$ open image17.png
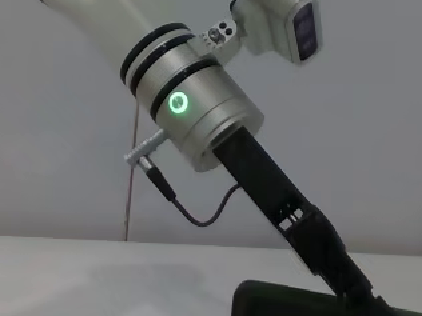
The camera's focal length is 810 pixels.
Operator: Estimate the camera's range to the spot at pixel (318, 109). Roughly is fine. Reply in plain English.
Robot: Close to 84 cm.
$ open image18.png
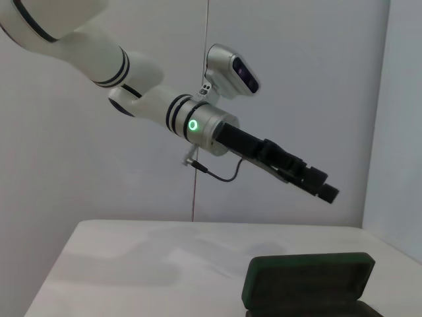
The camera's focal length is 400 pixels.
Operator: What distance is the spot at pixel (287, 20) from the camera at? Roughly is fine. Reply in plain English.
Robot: About 78 cm from the camera.
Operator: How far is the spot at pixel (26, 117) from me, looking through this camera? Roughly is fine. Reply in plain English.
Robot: It's about 73 cm away.
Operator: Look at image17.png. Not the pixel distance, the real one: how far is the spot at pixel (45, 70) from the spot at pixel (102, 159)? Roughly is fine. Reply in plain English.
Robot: Straight line: 11 cm.
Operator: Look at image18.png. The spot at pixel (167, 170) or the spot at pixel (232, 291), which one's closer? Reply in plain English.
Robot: The nearer one is the spot at pixel (232, 291).
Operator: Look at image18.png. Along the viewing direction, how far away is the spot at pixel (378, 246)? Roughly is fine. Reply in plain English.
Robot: Looks like 80 cm.
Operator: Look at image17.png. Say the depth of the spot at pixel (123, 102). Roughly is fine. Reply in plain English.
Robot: Depth: 79 cm.
